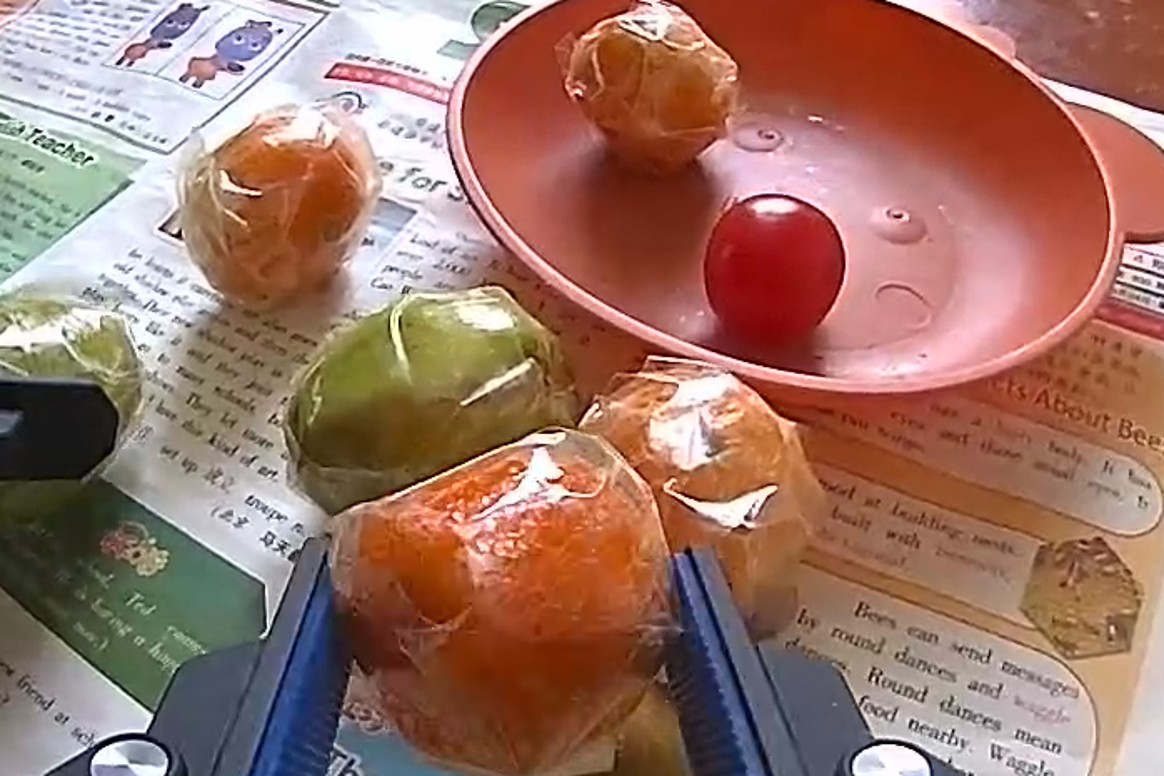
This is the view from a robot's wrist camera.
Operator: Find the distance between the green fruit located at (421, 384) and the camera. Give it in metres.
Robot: around 0.16m
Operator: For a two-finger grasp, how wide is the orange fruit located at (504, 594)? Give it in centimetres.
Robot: around 4cm
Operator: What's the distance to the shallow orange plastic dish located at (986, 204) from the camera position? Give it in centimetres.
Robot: around 22cm
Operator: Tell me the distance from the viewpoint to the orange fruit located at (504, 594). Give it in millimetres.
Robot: around 105mm
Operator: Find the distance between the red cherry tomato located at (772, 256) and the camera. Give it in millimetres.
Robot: around 191mm
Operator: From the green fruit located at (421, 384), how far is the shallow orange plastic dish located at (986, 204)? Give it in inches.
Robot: around 6in
